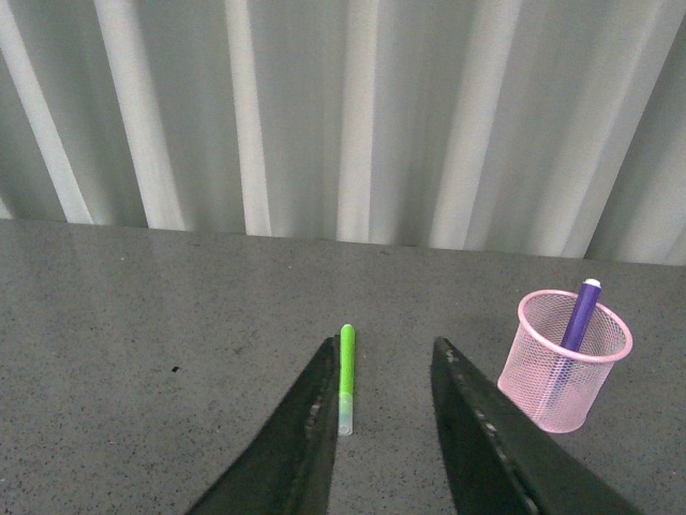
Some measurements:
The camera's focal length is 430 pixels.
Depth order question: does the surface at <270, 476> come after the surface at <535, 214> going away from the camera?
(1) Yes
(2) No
2
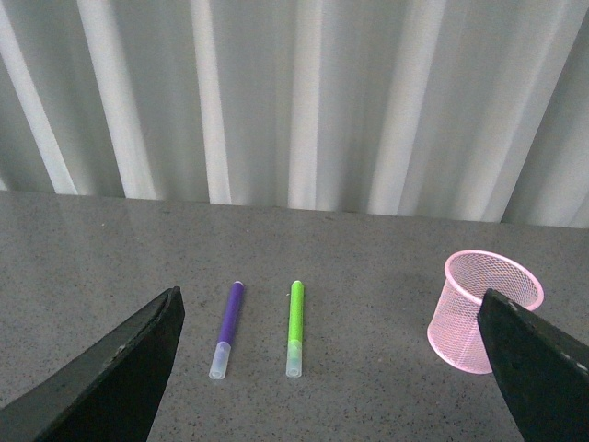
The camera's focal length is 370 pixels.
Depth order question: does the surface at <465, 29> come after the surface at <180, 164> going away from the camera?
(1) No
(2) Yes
1
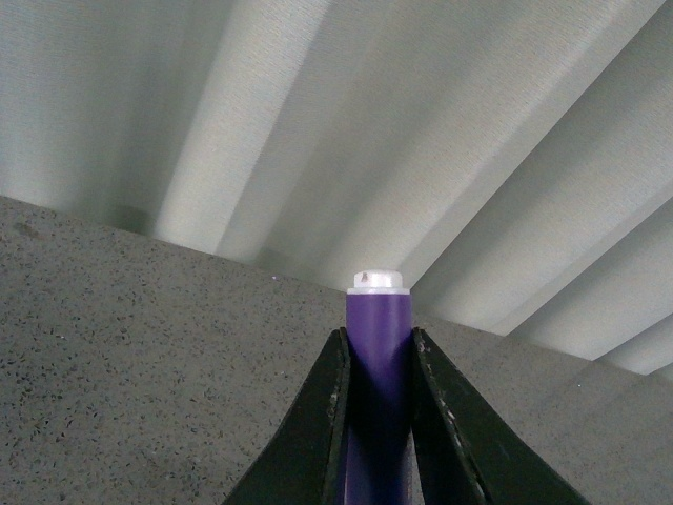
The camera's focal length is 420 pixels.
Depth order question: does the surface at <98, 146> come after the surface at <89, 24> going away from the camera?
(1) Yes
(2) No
1
